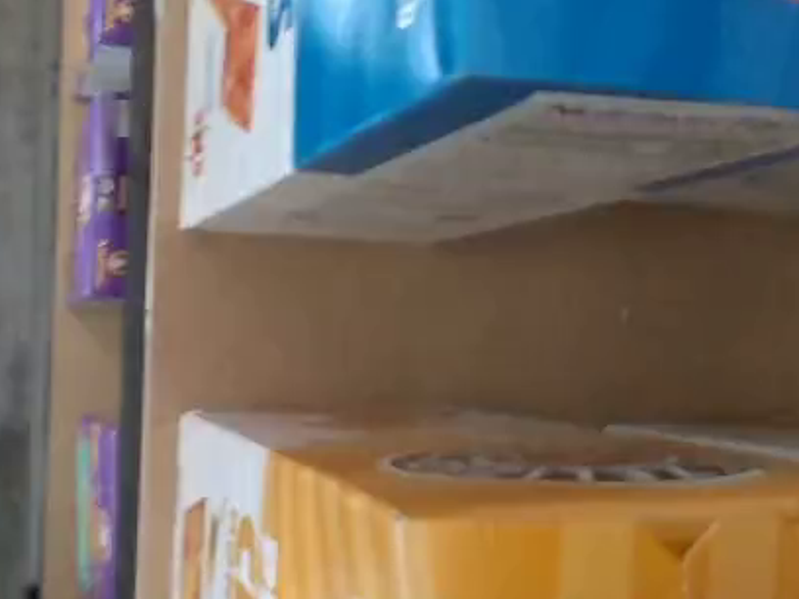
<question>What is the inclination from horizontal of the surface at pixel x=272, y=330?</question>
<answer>Around 0°.</answer>
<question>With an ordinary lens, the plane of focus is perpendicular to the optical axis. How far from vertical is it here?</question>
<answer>Around 71°.</answer>
